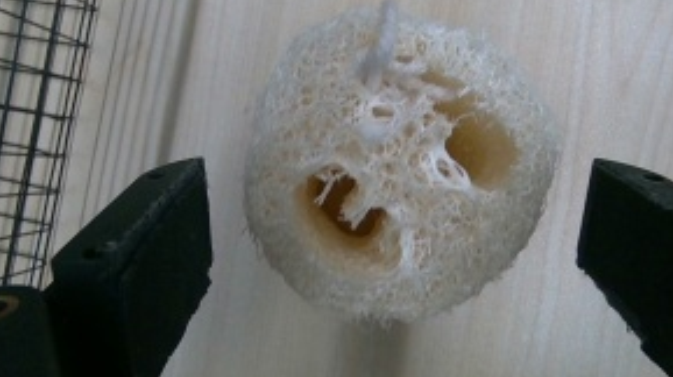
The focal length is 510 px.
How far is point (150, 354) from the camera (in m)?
0.074
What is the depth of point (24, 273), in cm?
18.2
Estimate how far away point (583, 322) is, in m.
0.169
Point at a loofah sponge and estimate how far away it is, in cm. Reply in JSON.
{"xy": [399, 161], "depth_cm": 9.7}
